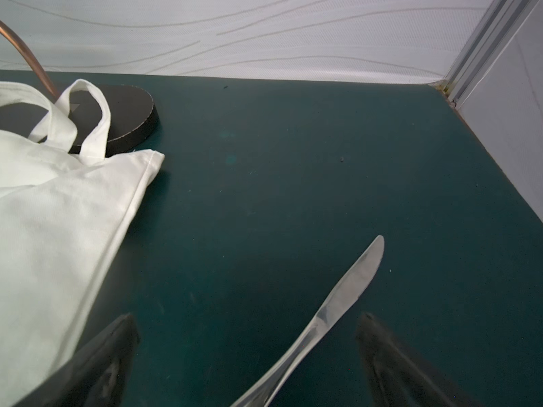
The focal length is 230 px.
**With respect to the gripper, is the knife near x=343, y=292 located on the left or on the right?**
From the hand's current position, the knife near x=343, y=292 is to the right.

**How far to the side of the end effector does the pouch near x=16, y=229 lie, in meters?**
Measured left/right from the fingertips, the pouch near x=16, y=229 sits 0.163 meters to the left.

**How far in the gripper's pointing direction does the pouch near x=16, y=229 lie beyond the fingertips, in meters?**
Depth-wise, along the approach, the pouch near x=16, y=229 lies in front of the fingers by 0.074 meters.

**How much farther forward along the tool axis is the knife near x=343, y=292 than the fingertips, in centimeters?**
Depth-wise, along the approach, the knife near x=343, y=292 lies in front of the fingers by 7.1 centimeters.

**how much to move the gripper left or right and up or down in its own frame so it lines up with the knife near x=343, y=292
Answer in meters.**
To center the knife near x=343, y=292 on the tool axis, the gripper moves 0.078 meters to the right and 0.053 meters down.

